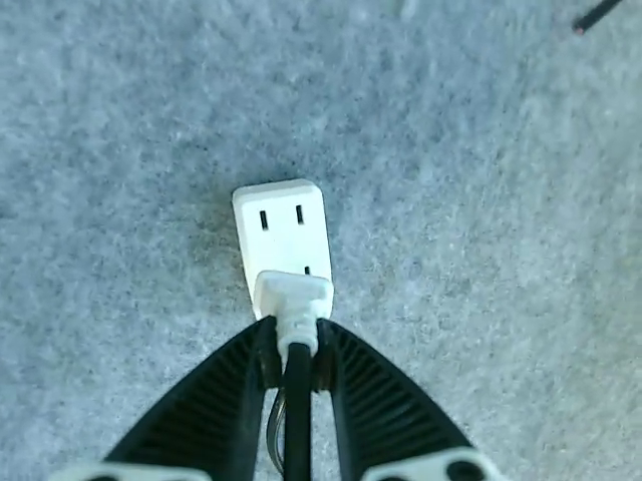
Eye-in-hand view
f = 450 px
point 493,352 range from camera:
22 cm
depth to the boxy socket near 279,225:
15 cm
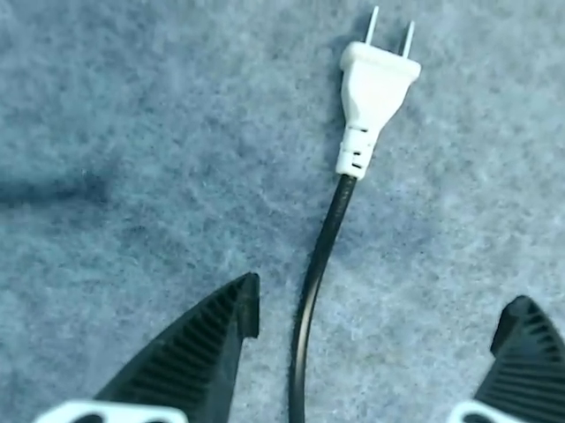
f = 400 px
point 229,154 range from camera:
12 cm
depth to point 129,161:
12 cm
